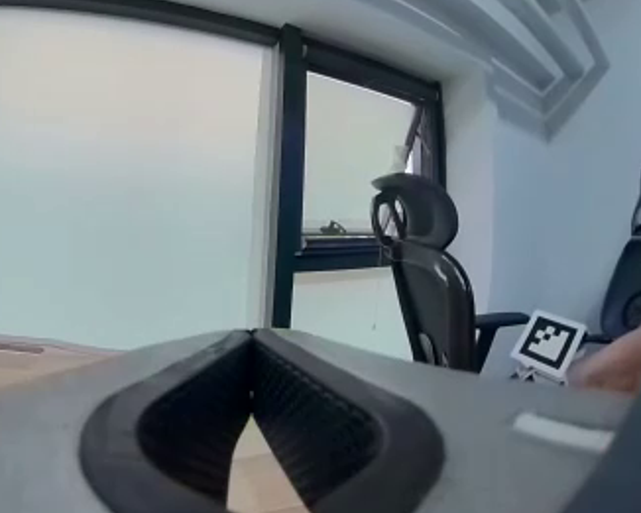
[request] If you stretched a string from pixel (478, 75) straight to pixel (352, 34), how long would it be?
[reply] about 708 mm
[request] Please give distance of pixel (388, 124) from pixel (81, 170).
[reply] about 1409 mm
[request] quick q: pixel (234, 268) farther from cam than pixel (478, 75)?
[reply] nope
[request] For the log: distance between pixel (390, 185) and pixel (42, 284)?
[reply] about 1051 mm
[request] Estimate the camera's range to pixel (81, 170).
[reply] about 708 mm
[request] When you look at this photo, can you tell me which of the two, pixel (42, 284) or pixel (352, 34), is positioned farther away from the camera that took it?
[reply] pixel (352, 34)
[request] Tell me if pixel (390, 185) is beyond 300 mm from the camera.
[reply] yep
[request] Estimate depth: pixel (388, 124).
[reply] about 1460 mm
